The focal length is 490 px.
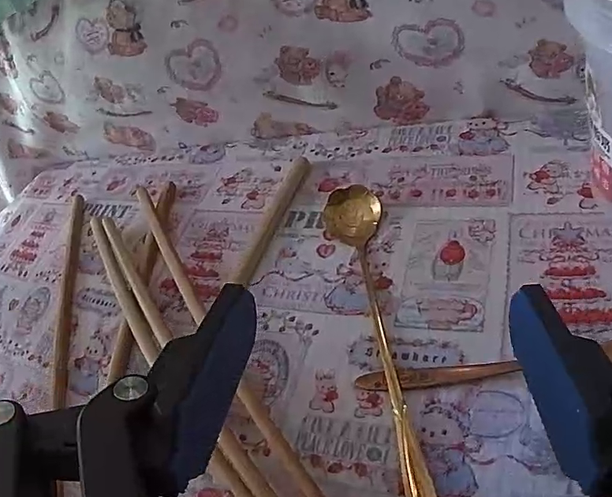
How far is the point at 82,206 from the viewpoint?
0.332m

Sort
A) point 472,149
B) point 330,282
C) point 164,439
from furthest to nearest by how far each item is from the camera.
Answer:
point 472,149
point 330,282
point 164,439

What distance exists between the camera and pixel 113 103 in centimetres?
30.4

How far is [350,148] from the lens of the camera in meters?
0.271

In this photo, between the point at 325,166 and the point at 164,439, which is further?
the point at 325,166

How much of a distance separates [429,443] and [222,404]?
3.53 inches

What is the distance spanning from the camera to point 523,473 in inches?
5.30

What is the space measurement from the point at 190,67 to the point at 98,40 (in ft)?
0.219

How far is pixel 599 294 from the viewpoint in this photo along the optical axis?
16.1cm

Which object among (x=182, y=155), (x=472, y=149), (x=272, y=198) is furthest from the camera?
(x=182, y=155)

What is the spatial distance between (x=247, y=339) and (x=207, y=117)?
218 mm

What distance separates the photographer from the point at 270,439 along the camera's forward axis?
0.548ft

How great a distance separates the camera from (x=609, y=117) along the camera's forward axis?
5.52 inches

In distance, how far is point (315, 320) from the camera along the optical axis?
8.07 inches

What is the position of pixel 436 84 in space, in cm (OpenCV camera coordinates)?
(6.8, -8.6, 23.8)

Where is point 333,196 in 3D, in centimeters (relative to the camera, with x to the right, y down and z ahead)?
(1.4, -2.5, 23.4)

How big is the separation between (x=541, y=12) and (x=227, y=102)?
7.29 inches

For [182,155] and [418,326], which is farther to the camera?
[182,155]

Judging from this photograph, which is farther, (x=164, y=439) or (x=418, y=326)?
(x=418, y=326)

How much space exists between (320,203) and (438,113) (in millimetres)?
83

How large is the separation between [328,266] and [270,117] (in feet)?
0.370

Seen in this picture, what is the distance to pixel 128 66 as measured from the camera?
272mm

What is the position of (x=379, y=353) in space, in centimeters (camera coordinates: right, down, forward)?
(2.8, 4.1, 18.5)
